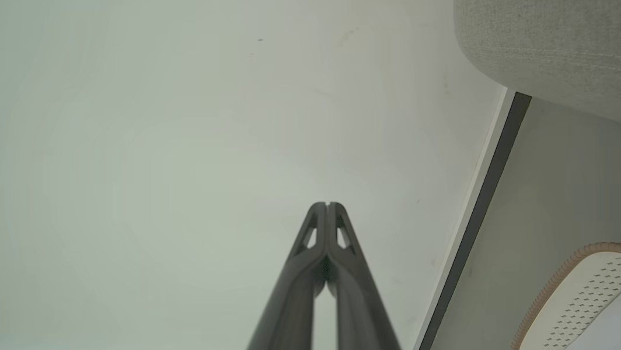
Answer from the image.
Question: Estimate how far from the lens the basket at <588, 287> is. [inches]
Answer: Roughly 13.0 inches.

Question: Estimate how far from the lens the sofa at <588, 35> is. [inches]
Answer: Roughly 6.5 inches.

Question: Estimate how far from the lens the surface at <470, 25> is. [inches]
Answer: Roughly 11.8 inches.

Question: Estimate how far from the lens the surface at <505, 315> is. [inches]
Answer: Roughly 24.5 inches.

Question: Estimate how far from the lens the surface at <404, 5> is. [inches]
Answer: Roughly 21.6 inches.

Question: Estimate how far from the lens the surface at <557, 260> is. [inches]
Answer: Roughly 19.7 inches.

